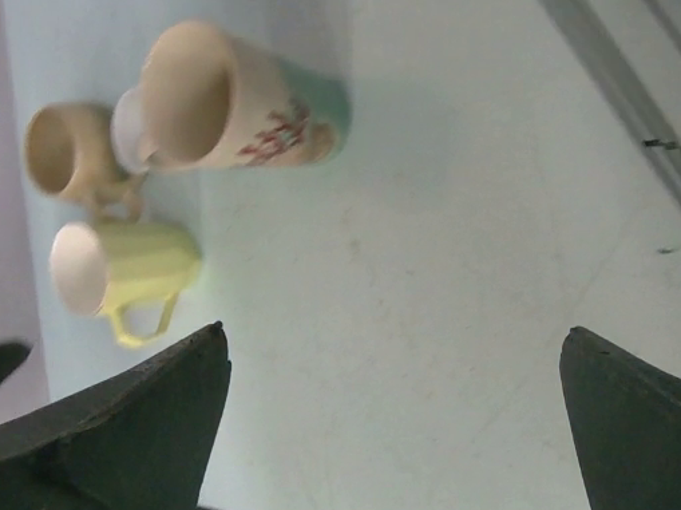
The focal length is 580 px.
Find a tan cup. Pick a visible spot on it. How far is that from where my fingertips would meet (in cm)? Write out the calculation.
Where the fingertips would meet: pixel (393, 339), depth ~ 14.9 cm
Tan cup: pixel (76, 173), depth ~ 52.1 cm
Forward = object depth - fingertip depth = 52.1 - 14.9 = 37.2 cm
Right of the fingertips ~ -29.2 cm
Down from the fingertips ~ -10.8 cm
Straight-line distance = sqrt(forward**2 + right**2 + down**2) = sqrt(37.2**2 + (-29.2)**2 + (-10.8)**2) = 48.5 cm
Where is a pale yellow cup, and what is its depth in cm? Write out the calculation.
Position in the image: (125, 265)
Opposite edges: (94, 315), (143, 223)
Span in pixels = sqrt((143 - 94)**2 + (315 - 223)**2) = 104 px
Actual span ~ 9.2 cm
Depth = focal length * actual span / span in pixels = 580 * 9.2 / 104 = 51.3 cm
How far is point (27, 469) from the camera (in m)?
0.068
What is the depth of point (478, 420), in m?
0.443
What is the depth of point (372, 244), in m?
0.474
